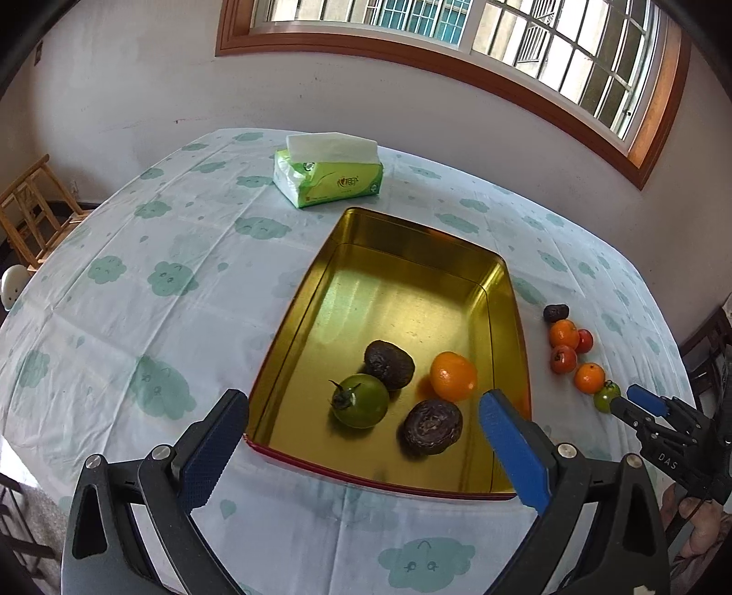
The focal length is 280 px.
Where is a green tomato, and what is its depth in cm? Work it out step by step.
Pixel: (359, 401)
Endpoints: (334, 390), (386, 413)
Size in pixels = √((386 − 334)² + (413 − 390)²) = 57 px
Physical size ≈ 3.6 cm
Distance = focal length × physical size ÷ size in pixels = 280 × 3.6 ÷ 57 = 17.7 cm
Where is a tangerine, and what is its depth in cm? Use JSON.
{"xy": [454, 375], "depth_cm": 19.4}
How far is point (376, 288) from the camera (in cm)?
27.3
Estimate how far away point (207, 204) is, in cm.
32.0
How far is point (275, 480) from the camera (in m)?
0.151
